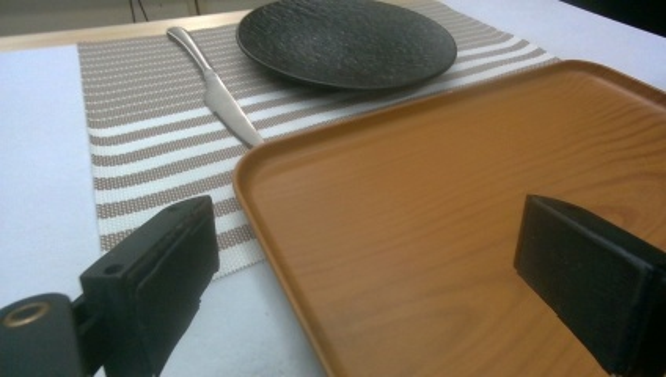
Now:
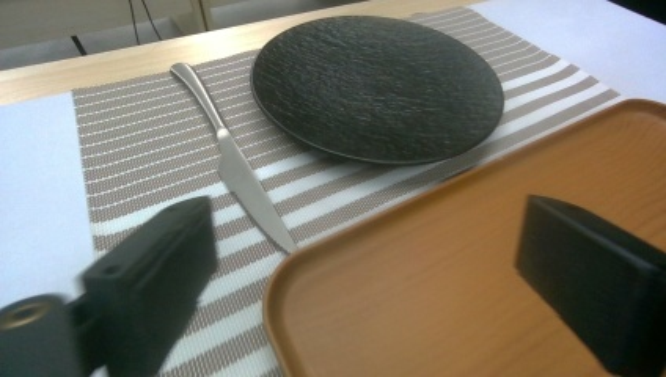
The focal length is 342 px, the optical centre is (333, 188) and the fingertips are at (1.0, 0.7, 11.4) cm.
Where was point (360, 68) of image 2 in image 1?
[332, 30]
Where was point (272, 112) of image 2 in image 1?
[254, 54]
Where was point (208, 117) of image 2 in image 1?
[197, 64]
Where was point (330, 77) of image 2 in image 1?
[306, 36]
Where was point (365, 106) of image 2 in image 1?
[335, 51]
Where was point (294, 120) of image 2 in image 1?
[273, 61]
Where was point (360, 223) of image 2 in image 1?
[322, 128]
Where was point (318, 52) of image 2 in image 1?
[297, 22]
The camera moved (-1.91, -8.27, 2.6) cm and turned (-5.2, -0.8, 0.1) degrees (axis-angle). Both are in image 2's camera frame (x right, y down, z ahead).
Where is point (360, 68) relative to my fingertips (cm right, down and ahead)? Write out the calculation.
Same point in image 1: (332, 30)
Lens distortion: small
Without the rotation = (332, 30) rotated by (5.2, 0.8, -0.1) degrees = (337, -9)
Disparity in y = -9 - 68 = -77 px
Pixels from centre = -9 - 188 = -197 px
Depth = (focal length · move down - pixels from centre · move ahead) / disparity = (342 · (-8.27) - (-197) · 2.6) / (-77) = (-2828.34 - (-512.2)) / (-77) = -2316.14 / (-77) = 30.1 cm
Right of the camera = (x - centre x) · depth / focal length = (360 - 333) · 30.1 / 342 = 2.4 cm
Down from the camera = (y - centre y) · depth / focal length = (68 - 188) · 30.1 / 342 = -10.6 cm
Offset = (right, down, depth) - fingertips = (2.4, -10.6, 30.1) - (1.0, 0.7, 11.4) = (1.4, -11.3, 18.7) cm
Between the fingers? no
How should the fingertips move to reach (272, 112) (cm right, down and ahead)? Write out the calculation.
Same point in image 1: (254, 54)
Lens distortion: small
Without the rotation = (254, 54) rotated by (5.2, 0.8, -0.1) degrees = (256, 17)
Disparity in y = 17 - 112 = -95 px
Pixels from centre = 17 - 188 = -171 px
Depth = (focal length · move down - pixels from centre · move ahead) / disparity = (342 · (-8.27) - (-171) · 2.6) / (-95) = (-2828.34 - (-444.6)) / (-95) = -2383.74 / (-95) = 25.1 cm
Right of the camera = (x - centre x) · depth / focal length = (272 - 333) · 25.1 / 342 = -4.5 cm
Down from the camera = (y - centre y) · depth / focal length = (112 - 188) · 25.1 / 342 = -5.6 cm
Offset = (right, down, depth) - fingertips = (-4.5, -5.6, 25.1) - (1.0, 0.7, 11.4) = (-5.5, -6.3, 13.7) cm
Between the fingers? no
